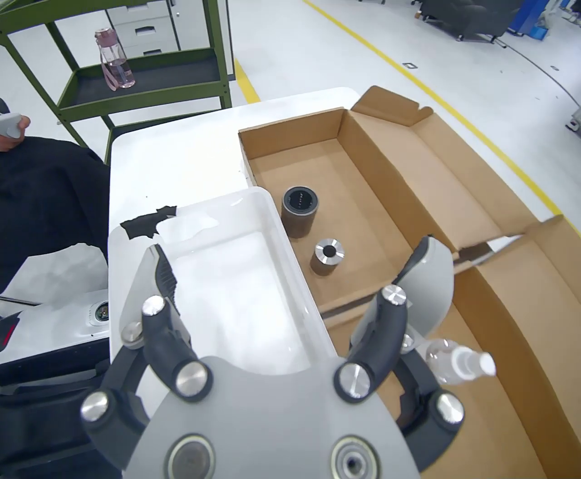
Measure the width of the pink bottle seen at <111, 59> from the image.
Options: 5.4 centimetres | 10.4 centimetres
10.4 centimetres
What's the spatial distance between the green shelf cart seen at <149, 80> and the pink bottle seen at <111, 59>?
Options: 6.8 centimetres | 14.5 centimetres
14.5 centimetres
camera to the green shelf cart seen at <149, 80> distance pls
Options: 137.4 centimetres | 89.9 centimetres | 210.1 centimetres
89.9 centimetres
